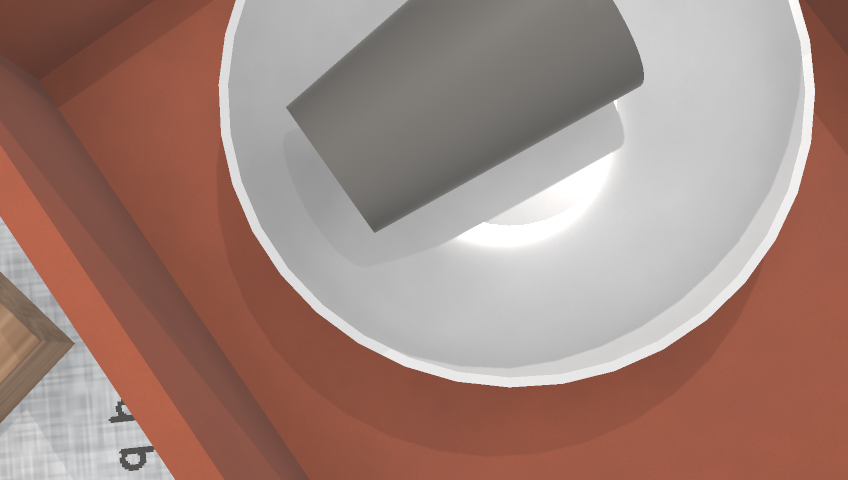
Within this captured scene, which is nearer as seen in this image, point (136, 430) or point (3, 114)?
point (3, 114)

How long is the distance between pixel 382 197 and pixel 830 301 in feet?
0.54

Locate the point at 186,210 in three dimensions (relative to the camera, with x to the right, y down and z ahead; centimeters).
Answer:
(-8.4, -1.0, 45.3)

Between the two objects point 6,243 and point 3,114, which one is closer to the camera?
point 3,114

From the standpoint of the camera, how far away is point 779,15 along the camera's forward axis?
1.330ft

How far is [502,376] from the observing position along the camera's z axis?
0.39m

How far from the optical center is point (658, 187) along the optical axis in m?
0.44

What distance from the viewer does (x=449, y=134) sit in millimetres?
388

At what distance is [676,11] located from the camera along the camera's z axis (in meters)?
0.44

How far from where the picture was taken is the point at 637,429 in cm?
43.8

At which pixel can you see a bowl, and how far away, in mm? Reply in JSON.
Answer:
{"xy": [547, 220], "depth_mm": 443}

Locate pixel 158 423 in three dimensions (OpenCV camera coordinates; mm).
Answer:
(-68, 47, 329)

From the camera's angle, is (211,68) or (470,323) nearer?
(470,323)

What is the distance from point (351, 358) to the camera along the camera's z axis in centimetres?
44.5

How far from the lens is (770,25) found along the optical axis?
411mm

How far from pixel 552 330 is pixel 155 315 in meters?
0.13

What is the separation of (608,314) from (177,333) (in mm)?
139

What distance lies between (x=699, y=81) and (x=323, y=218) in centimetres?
13.6
